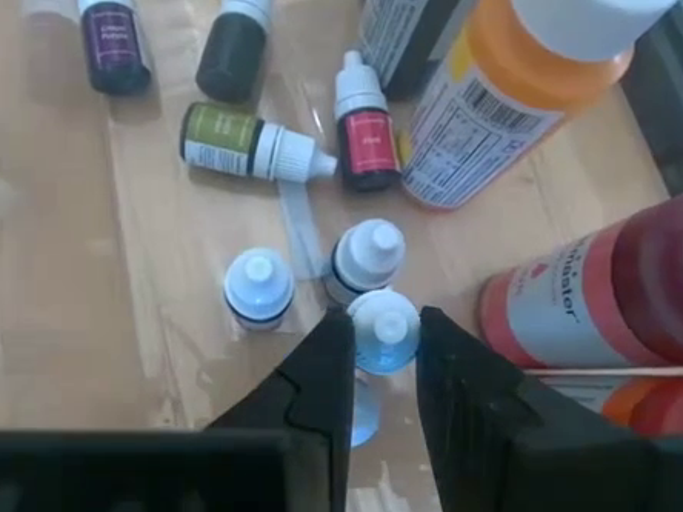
If you stretched a string from the point at x=411, y=488 straight to the point at x=608, y=29, how long would it be (cm)? Reply in plain English.

Approximately 13.1 cm.

How much distance separates the camera from the tiny blue food coloring bottle located at x=382, y=339 (cm)? Reply in plain English.

10.0 cm.

depth of the point at x=279, y=142 relative to the point at x=608, y=29, how much more
(Unit: cm) Reply in plain English.

Estimated 6.6 cm.

What's the distance from my viewpoint to the point at x=654, y=302 (cm)? Reply in plain English.

The camera is 9.8 cm from the point at x=654, y=302.

